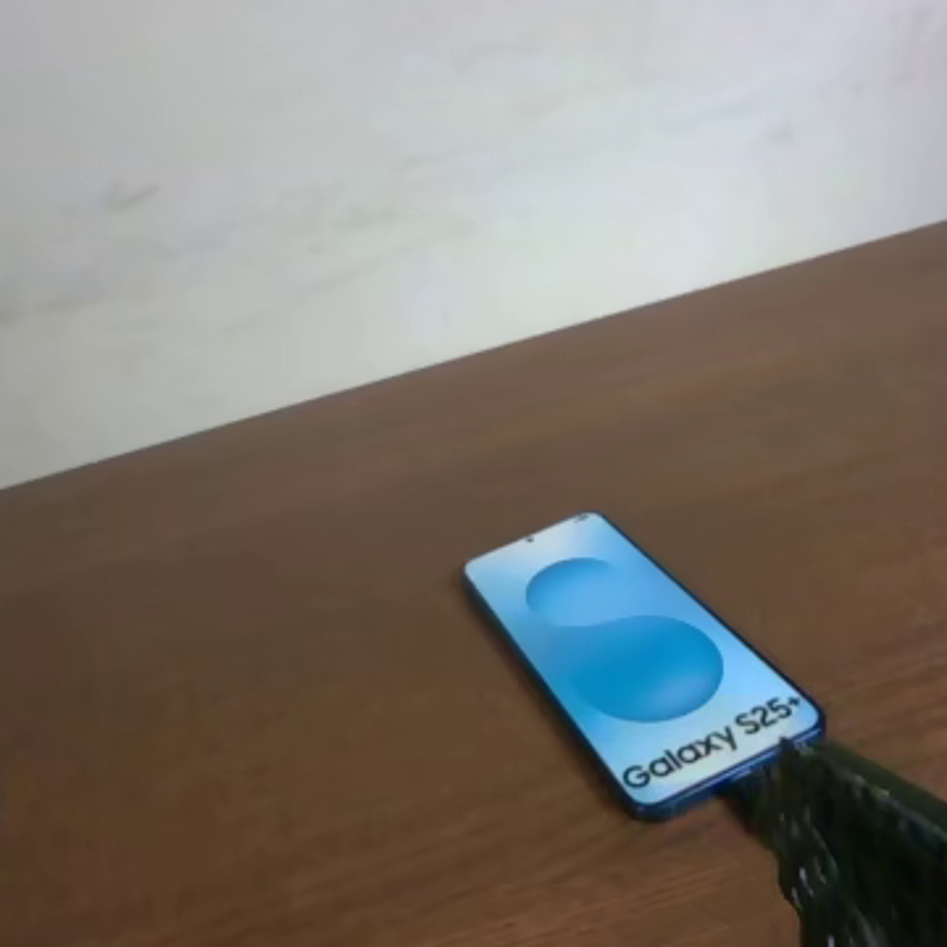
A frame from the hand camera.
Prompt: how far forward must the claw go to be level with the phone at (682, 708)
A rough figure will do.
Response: Roughly 7 in

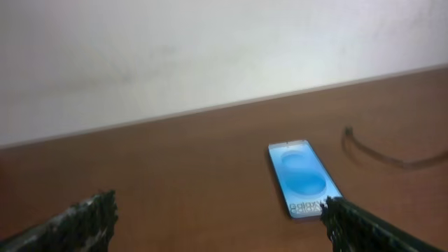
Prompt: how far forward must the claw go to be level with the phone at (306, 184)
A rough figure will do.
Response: Roughly 7 in

